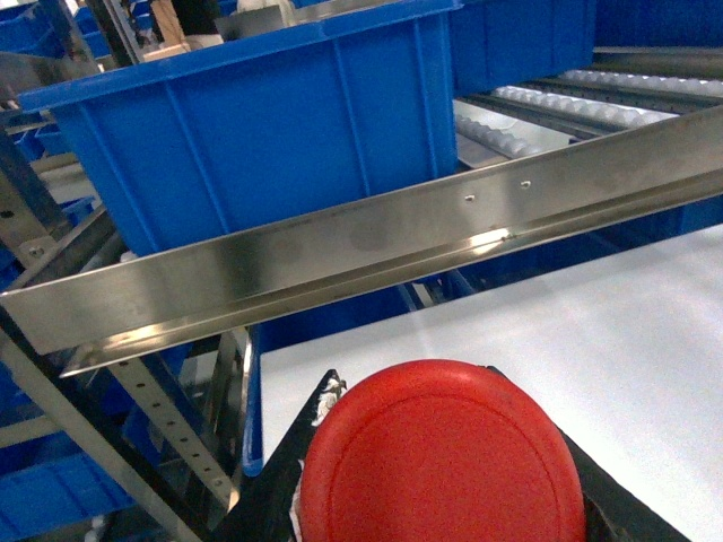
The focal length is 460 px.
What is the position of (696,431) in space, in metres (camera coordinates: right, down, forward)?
(0.276, 0.128, 0.385)

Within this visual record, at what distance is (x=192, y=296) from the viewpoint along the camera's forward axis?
427 mm

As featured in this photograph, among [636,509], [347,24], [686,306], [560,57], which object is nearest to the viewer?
[636,509]

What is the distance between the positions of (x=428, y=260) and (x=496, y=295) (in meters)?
0.134

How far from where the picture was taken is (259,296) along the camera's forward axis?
45.3 cm

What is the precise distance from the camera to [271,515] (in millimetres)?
59

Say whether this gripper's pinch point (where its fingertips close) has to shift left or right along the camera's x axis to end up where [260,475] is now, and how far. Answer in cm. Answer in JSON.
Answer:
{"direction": "left", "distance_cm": 2.4}

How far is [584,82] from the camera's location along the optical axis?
2.750 feet

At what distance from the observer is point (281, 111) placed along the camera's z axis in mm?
374

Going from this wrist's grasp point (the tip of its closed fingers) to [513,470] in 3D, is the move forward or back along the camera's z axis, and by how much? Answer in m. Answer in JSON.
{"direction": "back", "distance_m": 0.036}

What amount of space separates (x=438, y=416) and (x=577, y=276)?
54.5 centimetres

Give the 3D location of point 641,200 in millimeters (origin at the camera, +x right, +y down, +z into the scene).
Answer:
(293, -89, 492)

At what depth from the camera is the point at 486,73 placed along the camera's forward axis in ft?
2.900

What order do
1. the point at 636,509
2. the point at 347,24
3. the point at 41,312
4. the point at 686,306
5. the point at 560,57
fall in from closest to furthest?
the point at 636,509
the point at 347,24
the point at 41,312
the point at 686,306
the point at 560,57

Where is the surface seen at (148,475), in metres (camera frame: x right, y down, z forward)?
(-0.377, 0.329, 0.766)

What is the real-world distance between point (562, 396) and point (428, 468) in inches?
16.24

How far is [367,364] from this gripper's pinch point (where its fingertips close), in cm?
40.6

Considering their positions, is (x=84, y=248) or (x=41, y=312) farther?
(x=84, y=248)

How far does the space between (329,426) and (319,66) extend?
0.356m

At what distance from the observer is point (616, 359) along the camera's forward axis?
452 mm

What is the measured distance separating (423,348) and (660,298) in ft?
0.884

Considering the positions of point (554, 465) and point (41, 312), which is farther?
point (41, 312)

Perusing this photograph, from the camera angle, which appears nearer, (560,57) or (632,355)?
(632,355)

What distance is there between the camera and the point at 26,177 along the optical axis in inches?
19.75

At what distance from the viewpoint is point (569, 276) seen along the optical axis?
1.823 feet

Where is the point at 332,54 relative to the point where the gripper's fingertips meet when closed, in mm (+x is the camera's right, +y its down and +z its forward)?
(-40, -204, 260)

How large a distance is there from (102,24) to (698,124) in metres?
1.076
